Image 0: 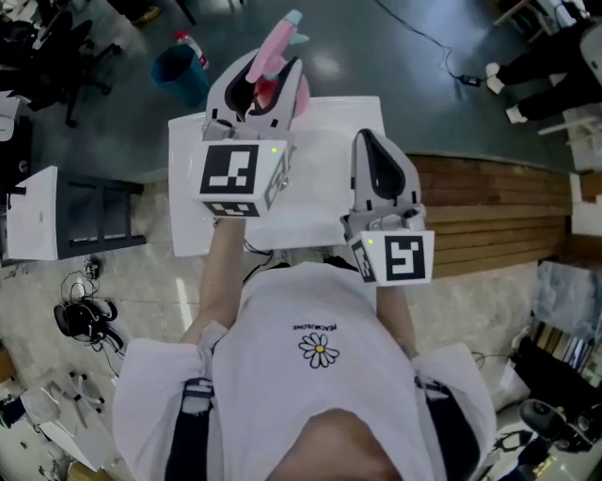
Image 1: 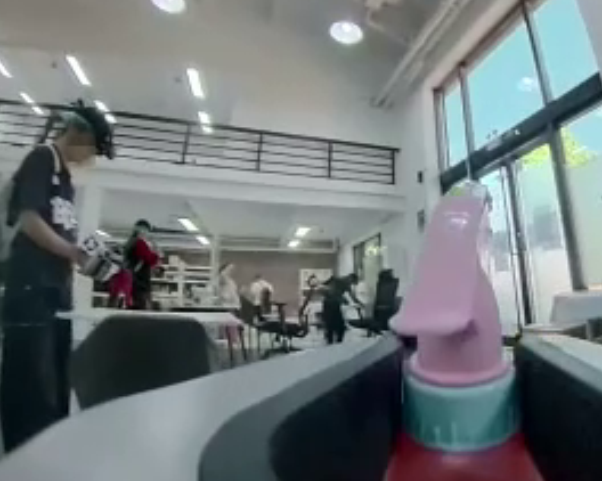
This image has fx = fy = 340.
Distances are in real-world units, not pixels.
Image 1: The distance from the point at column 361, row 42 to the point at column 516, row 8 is 3.21 metres.
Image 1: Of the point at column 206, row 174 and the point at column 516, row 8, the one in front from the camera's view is the point at column 516, row 8.
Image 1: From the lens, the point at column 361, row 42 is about 5.83 metres away.
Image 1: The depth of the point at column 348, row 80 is 6.31 metres.
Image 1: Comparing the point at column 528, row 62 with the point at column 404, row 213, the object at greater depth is the point at column 404, row 213.
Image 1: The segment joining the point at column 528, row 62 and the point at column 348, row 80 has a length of 3.79 metres.
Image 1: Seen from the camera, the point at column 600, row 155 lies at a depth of 2.23 metres.
